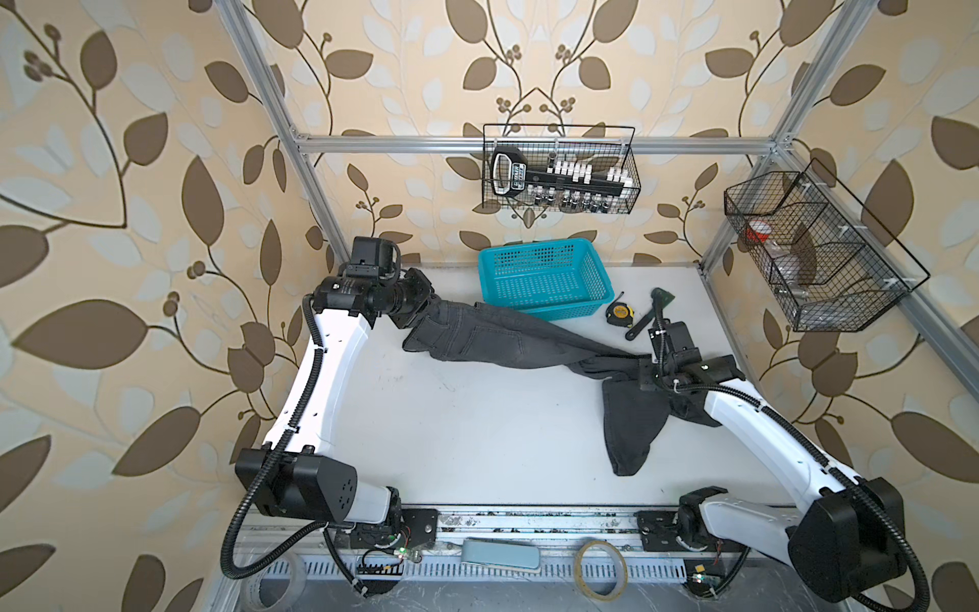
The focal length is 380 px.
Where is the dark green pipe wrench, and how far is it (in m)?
(662, 297), 1.129 m
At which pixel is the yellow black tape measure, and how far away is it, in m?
(619, 313), 1.066 m
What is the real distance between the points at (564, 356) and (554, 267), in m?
0.400
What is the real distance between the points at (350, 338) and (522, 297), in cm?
72.0
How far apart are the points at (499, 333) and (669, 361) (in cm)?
33.7
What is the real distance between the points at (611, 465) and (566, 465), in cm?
9.9
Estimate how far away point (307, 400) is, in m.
0.428
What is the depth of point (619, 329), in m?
1.080
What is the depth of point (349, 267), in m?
0.567
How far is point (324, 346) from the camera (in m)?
0.469
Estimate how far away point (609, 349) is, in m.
0.952
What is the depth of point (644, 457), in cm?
83.2
